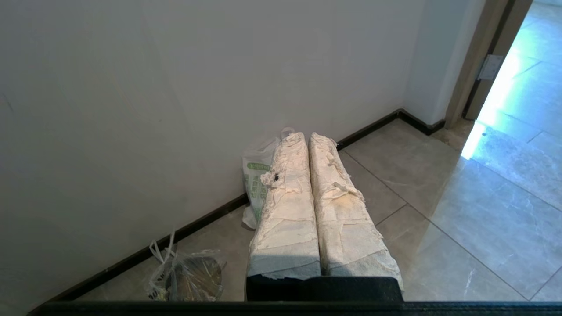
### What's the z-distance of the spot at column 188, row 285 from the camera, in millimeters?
~796 millimeters

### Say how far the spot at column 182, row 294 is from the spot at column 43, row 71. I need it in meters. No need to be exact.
~0.63 meters

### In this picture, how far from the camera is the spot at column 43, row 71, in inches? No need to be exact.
~22 inches

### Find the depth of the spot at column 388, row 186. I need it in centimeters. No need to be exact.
~110 centimeters

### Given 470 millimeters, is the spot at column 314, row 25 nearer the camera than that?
No

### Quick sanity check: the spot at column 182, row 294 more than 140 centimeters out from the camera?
No

